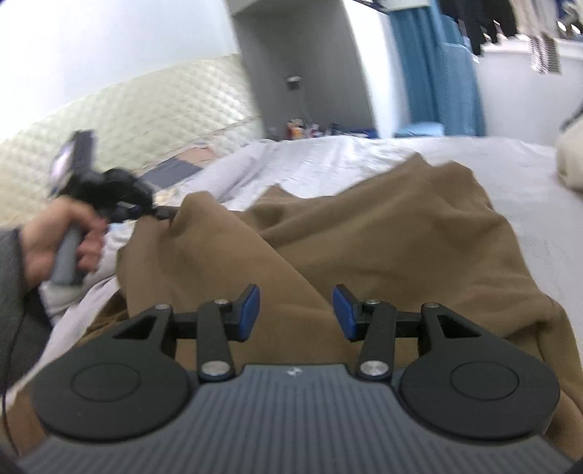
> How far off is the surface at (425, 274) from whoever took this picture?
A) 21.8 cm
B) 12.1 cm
A)
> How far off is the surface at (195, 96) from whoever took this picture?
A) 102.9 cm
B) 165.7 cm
A)
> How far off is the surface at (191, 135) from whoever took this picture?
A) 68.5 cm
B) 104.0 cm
B)
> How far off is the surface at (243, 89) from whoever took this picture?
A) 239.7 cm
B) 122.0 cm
B)
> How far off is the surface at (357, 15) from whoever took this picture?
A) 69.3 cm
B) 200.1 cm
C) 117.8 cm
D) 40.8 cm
C)
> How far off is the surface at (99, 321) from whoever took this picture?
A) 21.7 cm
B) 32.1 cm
B)
